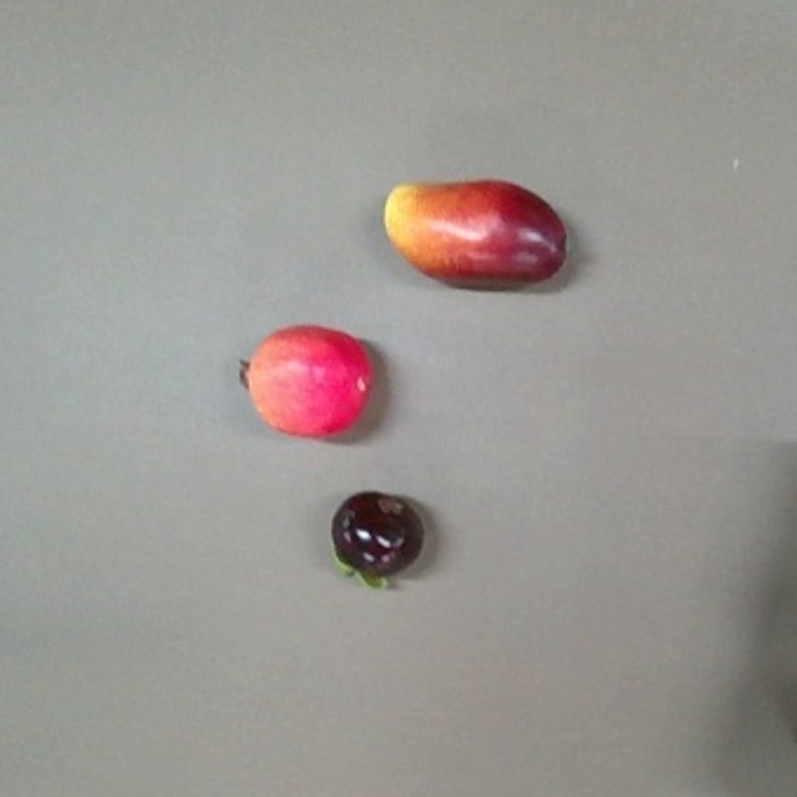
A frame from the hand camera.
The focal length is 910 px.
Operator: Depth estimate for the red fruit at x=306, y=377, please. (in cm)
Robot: 57.7 cm.
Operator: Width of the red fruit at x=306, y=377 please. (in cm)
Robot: 8.2 cm.
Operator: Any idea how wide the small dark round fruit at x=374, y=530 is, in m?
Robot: 0.061 m.
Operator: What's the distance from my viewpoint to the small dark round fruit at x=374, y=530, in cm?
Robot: 59.7 cm.
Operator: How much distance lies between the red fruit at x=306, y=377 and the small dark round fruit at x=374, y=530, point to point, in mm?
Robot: 107 mm.
